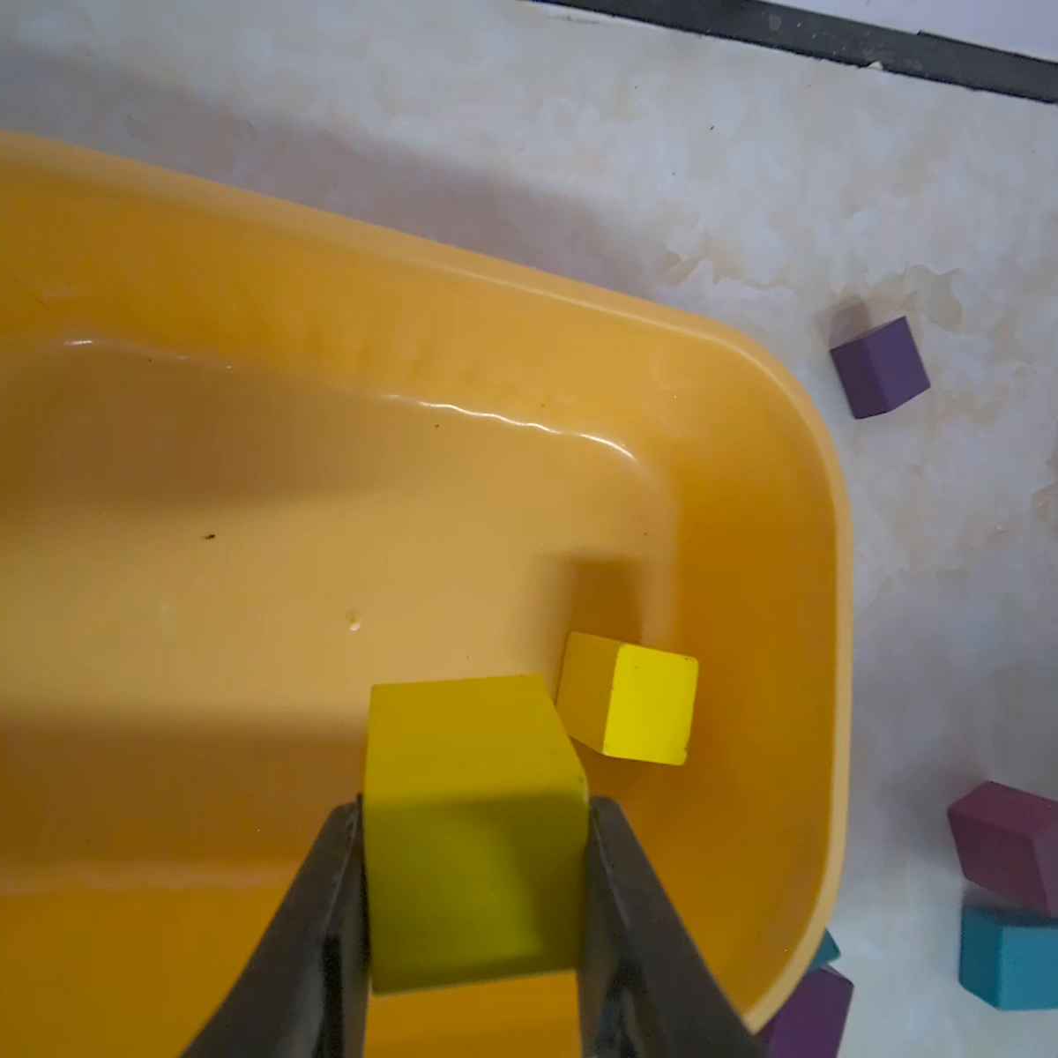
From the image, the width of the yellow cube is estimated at 3.0 centimetres.
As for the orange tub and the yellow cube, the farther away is the orange tub.
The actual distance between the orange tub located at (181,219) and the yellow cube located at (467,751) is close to 10.8 centimetres.
